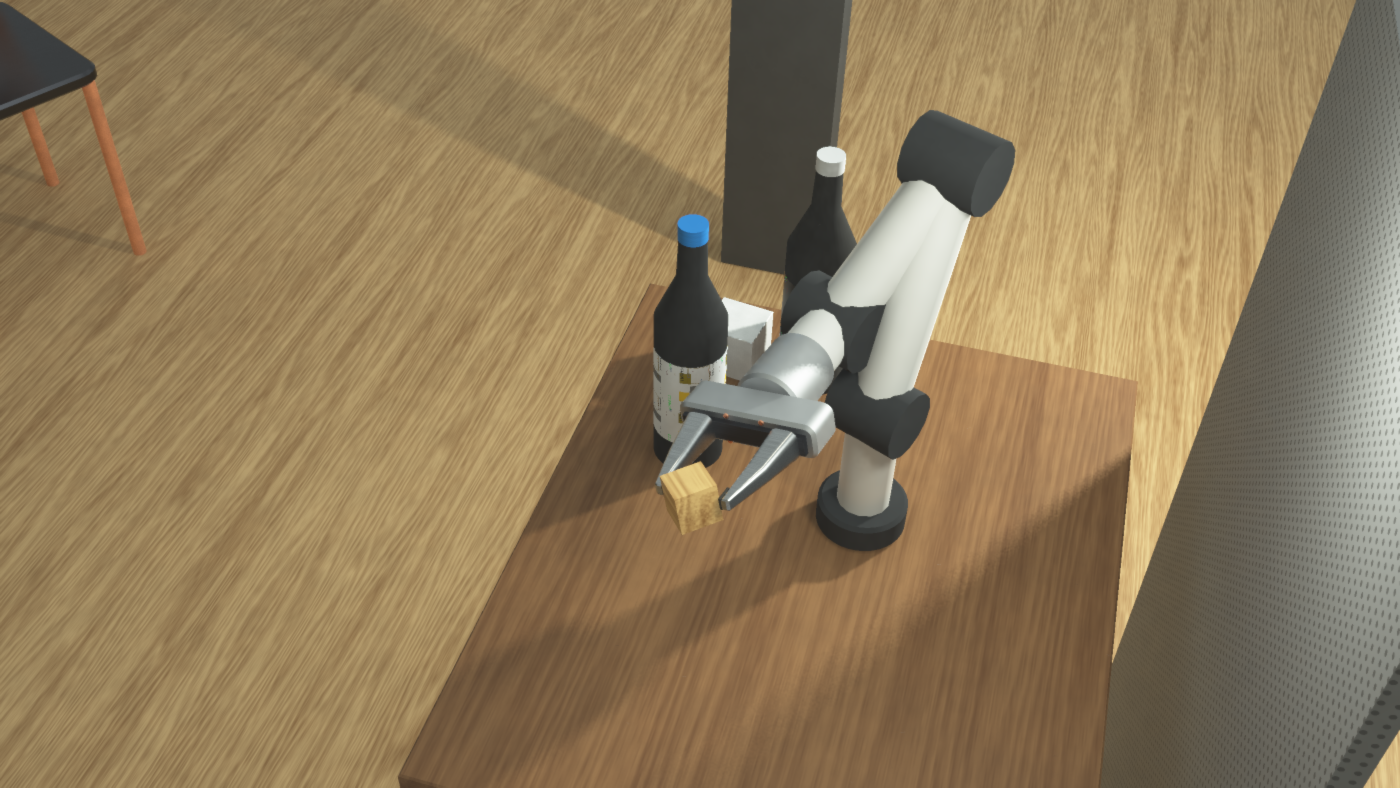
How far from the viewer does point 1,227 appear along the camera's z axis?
3202 millimetres

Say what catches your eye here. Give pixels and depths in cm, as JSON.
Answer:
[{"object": "bottle", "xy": [687, 338], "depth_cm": 139.6}]

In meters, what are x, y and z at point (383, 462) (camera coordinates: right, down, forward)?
(-0.603, 0.131, 2.688)

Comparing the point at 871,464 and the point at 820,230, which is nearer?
the point at 871,464

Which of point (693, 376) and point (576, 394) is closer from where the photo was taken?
point (693, 376)

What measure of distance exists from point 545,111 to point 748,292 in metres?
0.880

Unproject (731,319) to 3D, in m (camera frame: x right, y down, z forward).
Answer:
(0.036, -0.085, 1.615)

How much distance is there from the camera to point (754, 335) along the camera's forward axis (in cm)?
159.6

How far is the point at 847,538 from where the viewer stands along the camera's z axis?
1434 mm

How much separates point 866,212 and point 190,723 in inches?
73.65

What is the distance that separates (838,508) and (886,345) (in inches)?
8.30

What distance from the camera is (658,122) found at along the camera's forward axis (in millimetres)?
3587

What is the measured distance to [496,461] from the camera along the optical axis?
8.849 feet

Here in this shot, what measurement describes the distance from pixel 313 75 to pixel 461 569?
5.828 ft

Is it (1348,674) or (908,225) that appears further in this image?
(908,225)

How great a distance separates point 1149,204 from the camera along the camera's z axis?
3.371m

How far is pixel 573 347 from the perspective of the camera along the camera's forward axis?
294.4 centimetres

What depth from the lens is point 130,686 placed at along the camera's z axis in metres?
2.304
